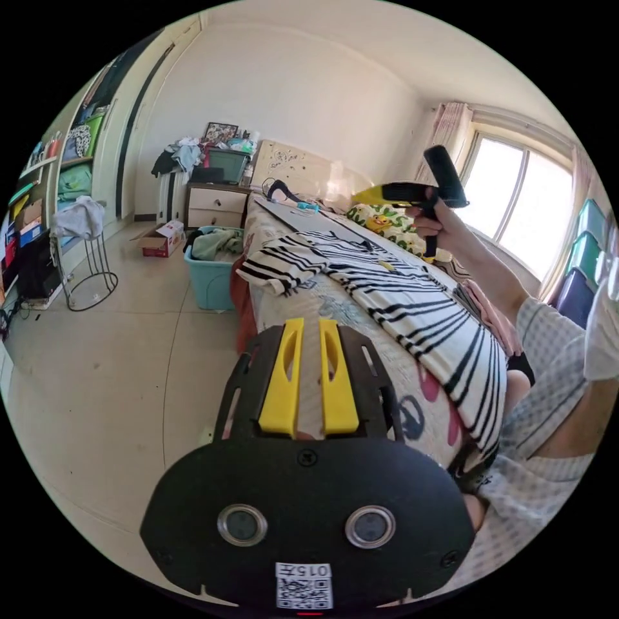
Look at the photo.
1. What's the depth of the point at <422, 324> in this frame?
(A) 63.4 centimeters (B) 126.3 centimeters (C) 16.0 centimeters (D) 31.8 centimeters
D
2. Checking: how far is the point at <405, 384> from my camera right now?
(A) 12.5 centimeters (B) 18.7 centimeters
B
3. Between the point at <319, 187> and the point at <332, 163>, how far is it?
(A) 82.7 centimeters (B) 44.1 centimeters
B
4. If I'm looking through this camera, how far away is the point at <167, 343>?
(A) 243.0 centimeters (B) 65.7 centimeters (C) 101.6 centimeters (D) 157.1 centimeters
B
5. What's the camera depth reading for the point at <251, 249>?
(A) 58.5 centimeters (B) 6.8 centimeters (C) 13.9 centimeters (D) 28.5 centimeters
A
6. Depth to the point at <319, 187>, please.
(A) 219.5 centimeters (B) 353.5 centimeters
A
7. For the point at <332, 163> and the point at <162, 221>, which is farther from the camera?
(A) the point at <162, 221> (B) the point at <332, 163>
B
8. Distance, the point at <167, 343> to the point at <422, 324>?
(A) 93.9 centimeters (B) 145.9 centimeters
A
